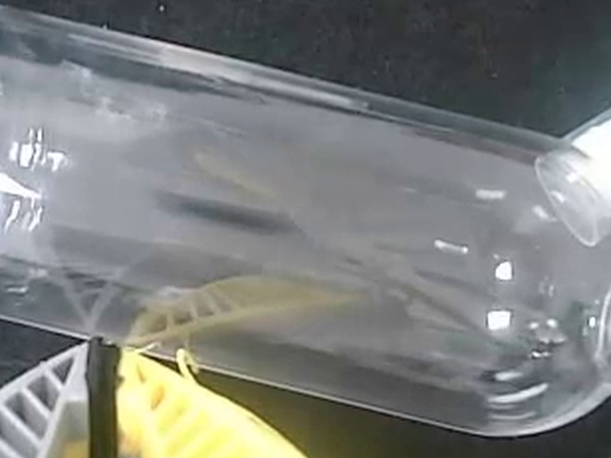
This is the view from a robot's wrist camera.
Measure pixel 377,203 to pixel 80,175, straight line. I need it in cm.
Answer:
They're about 4.3 cm apart.
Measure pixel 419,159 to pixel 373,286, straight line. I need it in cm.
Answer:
They're about 2.0 cm apart.
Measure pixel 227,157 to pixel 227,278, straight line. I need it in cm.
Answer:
They're about 1.8 cm apart.
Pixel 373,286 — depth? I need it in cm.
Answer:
Close to 13.2 cm.
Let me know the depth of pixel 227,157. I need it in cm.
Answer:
Pixel 227,157 sits about 13.1 cm away.
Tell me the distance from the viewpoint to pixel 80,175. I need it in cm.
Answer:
About 12.7 cm.
